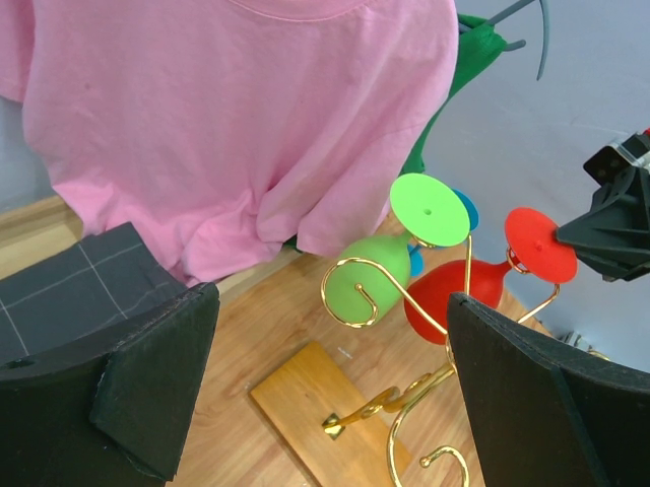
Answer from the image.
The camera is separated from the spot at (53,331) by 44.1 cm.
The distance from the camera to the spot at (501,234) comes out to 81.9 cm.
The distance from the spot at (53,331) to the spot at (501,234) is 77.4 cm.
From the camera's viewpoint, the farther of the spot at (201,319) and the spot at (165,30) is the spot at (165,30).
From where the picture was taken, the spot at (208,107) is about 40.9 cm away.
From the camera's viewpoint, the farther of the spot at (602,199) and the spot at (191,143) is the spot at (191,143).
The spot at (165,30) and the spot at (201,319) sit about 31.8 cm from each other.
